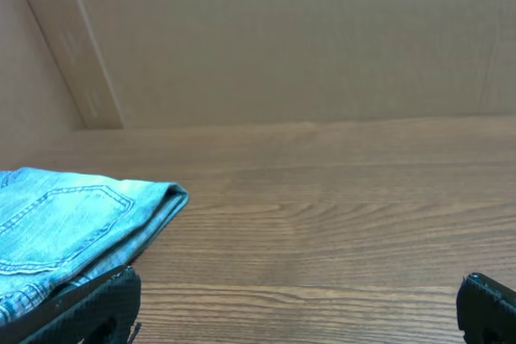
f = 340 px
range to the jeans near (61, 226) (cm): 36
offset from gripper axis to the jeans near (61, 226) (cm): left by 26; down by 14
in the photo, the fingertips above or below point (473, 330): above
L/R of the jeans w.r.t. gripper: left
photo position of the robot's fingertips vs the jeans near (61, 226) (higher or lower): lower
